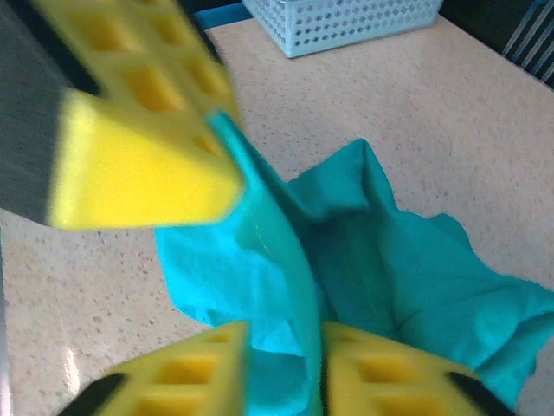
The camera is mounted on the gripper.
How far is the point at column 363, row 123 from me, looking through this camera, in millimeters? The camera is 427 millimeters from the point at column 363, row 123.
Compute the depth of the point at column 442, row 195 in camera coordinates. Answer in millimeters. I'd say 366 millimeters.
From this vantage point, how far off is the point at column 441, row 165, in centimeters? Depth: 39.0 centimeters.
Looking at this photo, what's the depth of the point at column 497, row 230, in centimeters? 34.3 centimeters.
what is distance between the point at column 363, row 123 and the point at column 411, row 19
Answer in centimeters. approx 23.9 centimeters
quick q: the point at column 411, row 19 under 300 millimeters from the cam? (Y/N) N.
